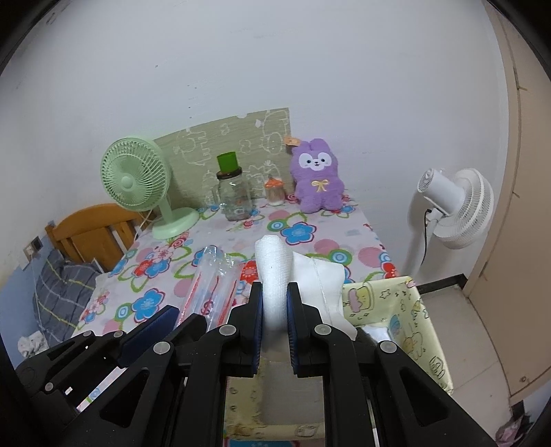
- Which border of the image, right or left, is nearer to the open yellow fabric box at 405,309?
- Right
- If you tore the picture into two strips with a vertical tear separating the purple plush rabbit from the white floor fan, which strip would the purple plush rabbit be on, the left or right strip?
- Left
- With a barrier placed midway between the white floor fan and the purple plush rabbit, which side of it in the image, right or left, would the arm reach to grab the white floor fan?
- Right
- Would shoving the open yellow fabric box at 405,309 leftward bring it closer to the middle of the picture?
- Yes
